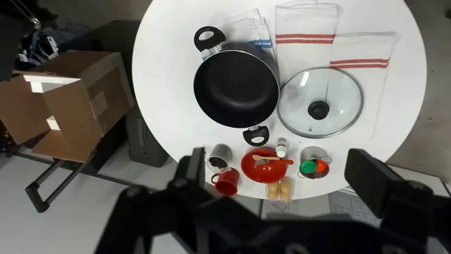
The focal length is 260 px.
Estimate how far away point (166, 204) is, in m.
0.110
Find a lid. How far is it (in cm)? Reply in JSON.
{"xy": [320, 106], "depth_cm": 74.5}
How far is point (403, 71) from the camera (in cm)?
68.8
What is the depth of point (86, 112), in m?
1.053
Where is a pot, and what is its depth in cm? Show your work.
Location: (237, 86)
Edges: (215, 121), (251, 44)
Span in pixels = √((251 - 215)² + (121 - 44)²) = 85 px
Real span ≈ 25.9 cm
Distance = focal length × real span / span in pixels = 260 × 25.9 / 85 = 79.2 cm
